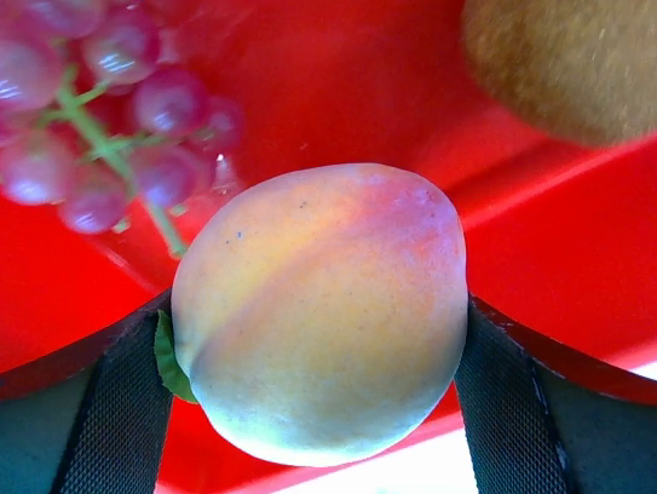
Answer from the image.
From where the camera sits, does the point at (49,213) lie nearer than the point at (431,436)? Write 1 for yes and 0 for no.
0
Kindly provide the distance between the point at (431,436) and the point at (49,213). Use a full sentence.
The estimated distance from the point at (49,213) to the point at (431,436) is 6.0 in.
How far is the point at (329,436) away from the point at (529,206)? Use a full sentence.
In the real scene, the point at (329,436) and the point at (529,206) are separated by 5.1 in, point to point.
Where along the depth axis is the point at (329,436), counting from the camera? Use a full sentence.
The point at (329,436) appears at a camera distance of 4.1 in.
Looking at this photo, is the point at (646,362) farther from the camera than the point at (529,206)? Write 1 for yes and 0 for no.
0
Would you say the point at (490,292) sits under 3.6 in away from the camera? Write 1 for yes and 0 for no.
0
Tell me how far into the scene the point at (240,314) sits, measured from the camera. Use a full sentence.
The camera depth at the point at (240,314) is 4.0 in.
